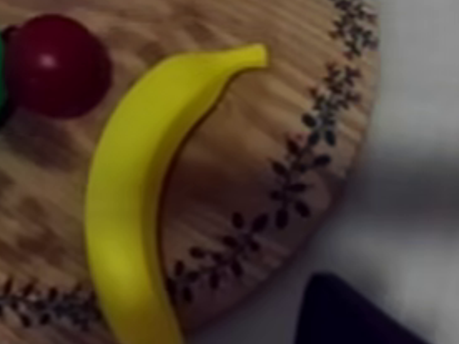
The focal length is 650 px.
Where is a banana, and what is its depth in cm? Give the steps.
Position in the image: (147, 206)
Endpoints: (116, 338), (196, 51)
Size in the image = sqrt((196 - 116)^2 + (338 - 51)^2) = 298 px
Real size ≈ 12.7 cm
Distance from the camera = focal length * real size / size in the image = 650 * 12.7 / 298 = 27.7 cm
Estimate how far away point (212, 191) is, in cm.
28.6
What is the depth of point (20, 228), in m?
0.32
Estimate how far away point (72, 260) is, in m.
0.30
